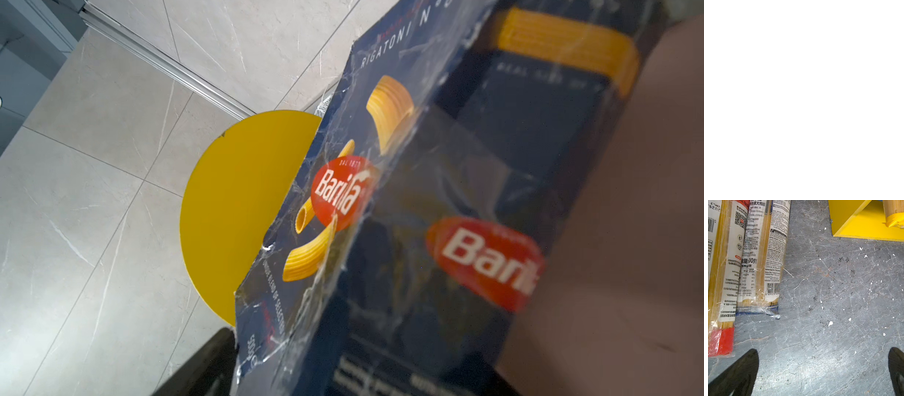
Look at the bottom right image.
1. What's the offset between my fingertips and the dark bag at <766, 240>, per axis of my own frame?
10.2 centimetres left, 4.1 centimetres up, 18.8 centimetres forward
